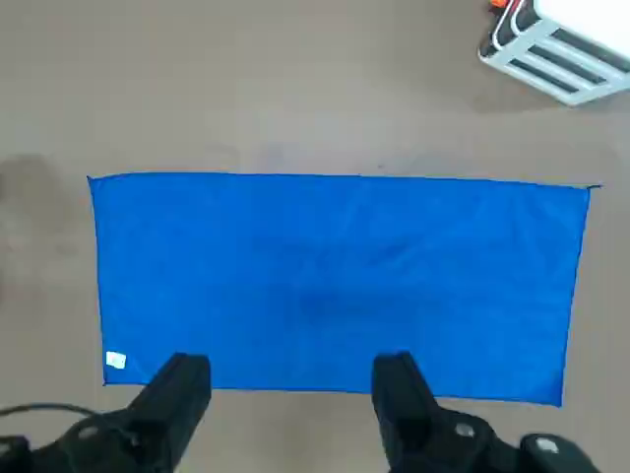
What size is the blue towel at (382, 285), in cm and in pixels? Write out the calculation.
Real size ≈ 73.5 cm
Edge pixels: (99, 272), (572, 295)
Size in pixels = √((572 − 99)² + (295 − 272)²) = 474 px
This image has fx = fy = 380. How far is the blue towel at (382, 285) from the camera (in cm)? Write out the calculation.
Distance = focal length × real size ÷ size in pixels = 380 × 73.5 ÷ 474 = 58.9 cm
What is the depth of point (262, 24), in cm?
54.1
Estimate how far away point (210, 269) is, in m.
0.59
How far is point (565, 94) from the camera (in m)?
0.53
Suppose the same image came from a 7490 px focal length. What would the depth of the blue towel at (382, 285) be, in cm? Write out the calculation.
Distance = focal length × real size ÷ size in pixels = 7490 × 73.5 ÷ 474 = 1161.4 cm
